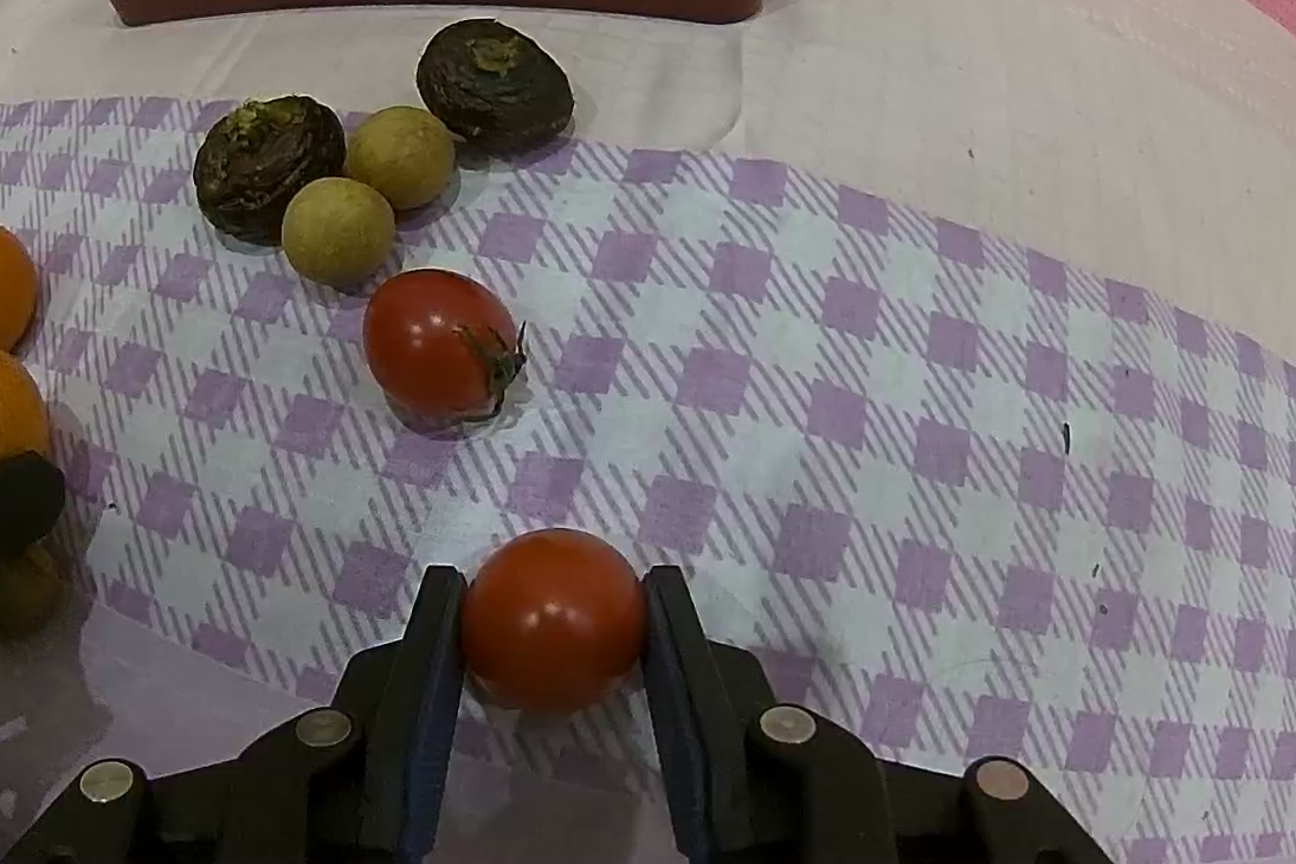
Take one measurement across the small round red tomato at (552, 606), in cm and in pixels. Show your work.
Actual size: about 2.8 cm
Edges: (552, 529), (552, 713)
Size in the image = 713 - 529 = 184 px
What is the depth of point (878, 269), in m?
0.15
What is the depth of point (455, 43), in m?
0.15
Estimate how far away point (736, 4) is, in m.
0.18
